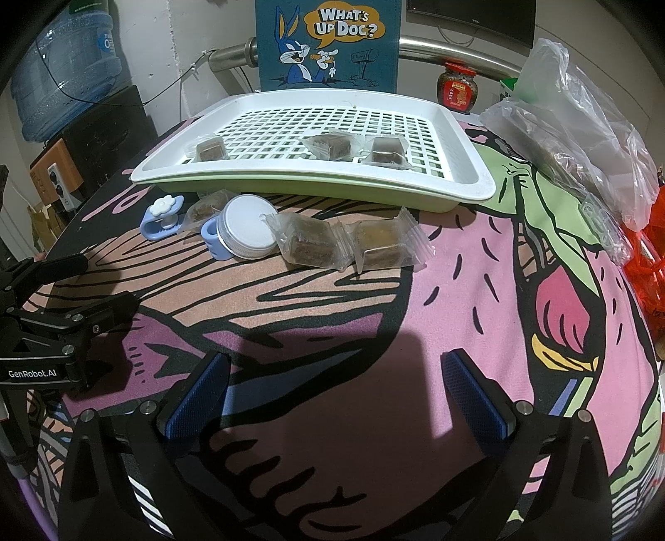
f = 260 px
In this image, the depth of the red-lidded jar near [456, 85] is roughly 34 centimeters.
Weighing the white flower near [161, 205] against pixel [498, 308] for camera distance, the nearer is pixel [498, 308].
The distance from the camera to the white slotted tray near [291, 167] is 15 centimeters.
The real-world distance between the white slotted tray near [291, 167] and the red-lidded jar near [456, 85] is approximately 43 centimeters.
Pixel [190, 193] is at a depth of 20 centimeters.
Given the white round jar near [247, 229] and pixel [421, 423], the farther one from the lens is the white round jar near [247, 229].
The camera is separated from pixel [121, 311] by 12 centimeters.
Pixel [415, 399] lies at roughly 10 centimeters from the camera.
